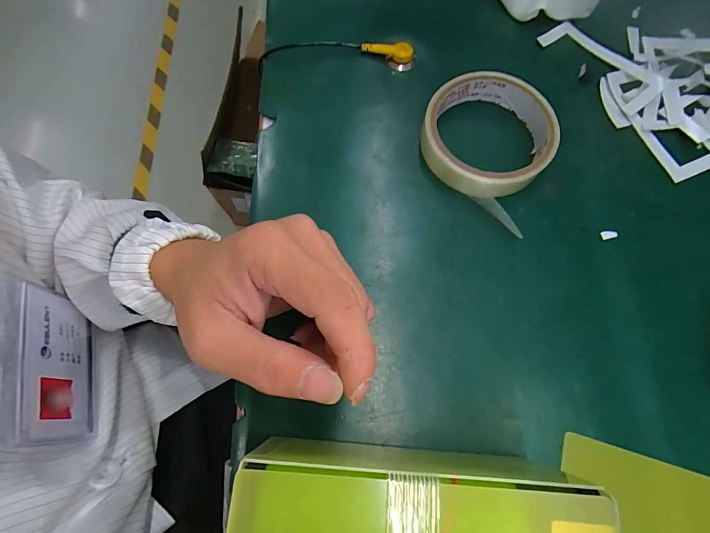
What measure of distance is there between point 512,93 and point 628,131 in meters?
0.09

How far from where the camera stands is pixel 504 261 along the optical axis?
0.25 metres

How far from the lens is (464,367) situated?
223mm

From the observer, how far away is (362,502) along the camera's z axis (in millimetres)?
137

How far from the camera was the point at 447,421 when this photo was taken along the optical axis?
0.703ft

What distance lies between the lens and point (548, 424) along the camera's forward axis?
0.703 ft

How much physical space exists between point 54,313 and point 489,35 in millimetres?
396

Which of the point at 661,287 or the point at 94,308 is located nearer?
the point at 661,287

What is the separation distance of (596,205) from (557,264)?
0.189ft

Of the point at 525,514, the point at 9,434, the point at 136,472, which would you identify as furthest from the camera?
the point at 136,472

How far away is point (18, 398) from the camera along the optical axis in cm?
20.5

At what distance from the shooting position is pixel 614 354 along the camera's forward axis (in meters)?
0.23

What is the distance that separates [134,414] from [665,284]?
1.320 feet

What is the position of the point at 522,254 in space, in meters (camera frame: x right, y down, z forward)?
(0.113, -0.008, 0.248)

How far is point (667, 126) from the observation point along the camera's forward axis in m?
0.28

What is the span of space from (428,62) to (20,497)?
386mm

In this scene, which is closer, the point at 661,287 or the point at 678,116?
the point at 661,287

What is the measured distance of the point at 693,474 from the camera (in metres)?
0.21

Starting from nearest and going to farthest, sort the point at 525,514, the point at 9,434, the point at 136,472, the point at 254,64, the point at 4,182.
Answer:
the point at 525,514 → the point at 9,434 → the point at 4,182 → the point at 136,472 → the point at 254,64

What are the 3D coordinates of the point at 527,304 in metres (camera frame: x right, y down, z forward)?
(0.111, 0.025, 0.236)

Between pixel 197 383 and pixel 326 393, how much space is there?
24.7 centimetres

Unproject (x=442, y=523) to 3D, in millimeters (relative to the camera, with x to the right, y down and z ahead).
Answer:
(32, 95, 135)

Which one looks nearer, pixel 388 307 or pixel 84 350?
pixel 388 307
